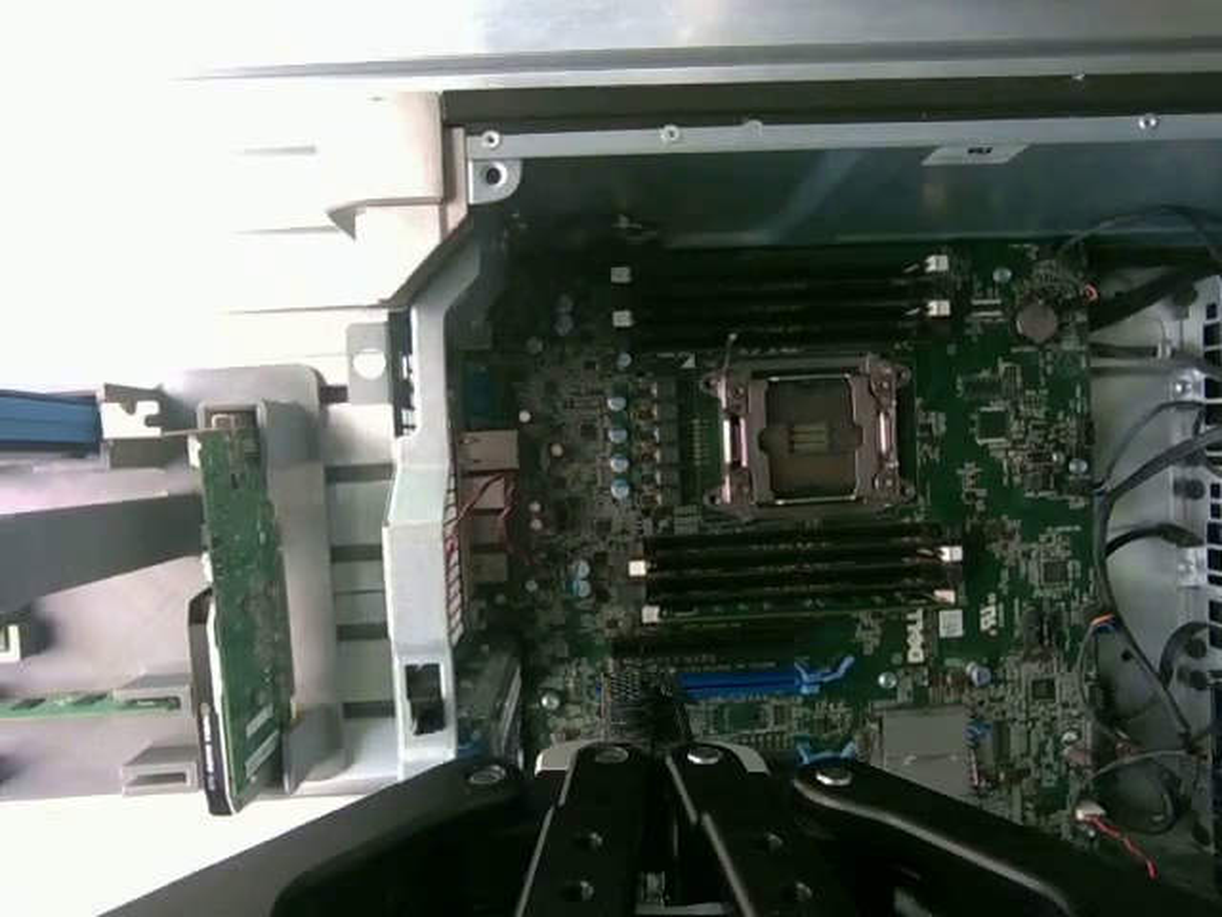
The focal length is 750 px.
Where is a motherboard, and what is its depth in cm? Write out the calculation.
Pixel: (774, 488)
Edge pixels: (769, 253), (775, 765)
Size in pixels = sqrt((775 - 769)**2 + (765 - 253)**2) = 512 px
Real size ~ 24.8 cm
Distance from the camera = focal length * real size / size in pixels = 750 * 24.8 / 512 = 36.3 cm
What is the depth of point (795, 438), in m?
0.36
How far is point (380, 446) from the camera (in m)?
0.38
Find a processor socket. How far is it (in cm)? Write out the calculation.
Pixel: (808, 425)
Edge pixels: (722, 439), (896, 433)
Size in pixels = sqrt((896 - 722)**2 + (439 - 433)**2) = 174 px
Real size ~ 8.4 cm
Distance from the camera = focal length * real size / size in pixels = 750 * 8.4 / 174 = 36.2 cm
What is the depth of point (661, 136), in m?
0.21
